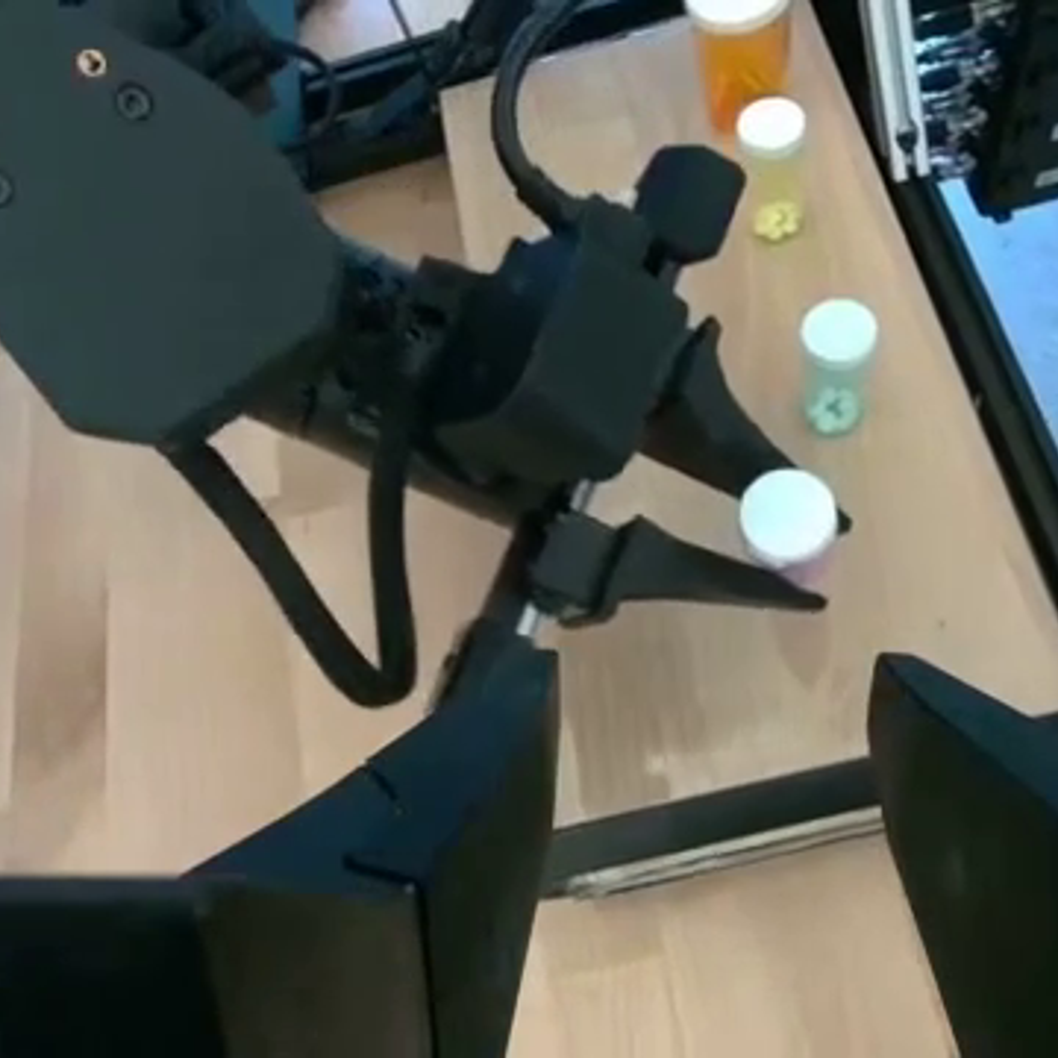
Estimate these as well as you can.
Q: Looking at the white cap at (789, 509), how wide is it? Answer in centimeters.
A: 2.7 cm
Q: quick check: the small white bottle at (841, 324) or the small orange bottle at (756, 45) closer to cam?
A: The small white bottle
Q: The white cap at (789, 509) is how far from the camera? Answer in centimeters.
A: 26.7 cm
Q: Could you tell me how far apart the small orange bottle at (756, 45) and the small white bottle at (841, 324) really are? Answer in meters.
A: 0.160 m
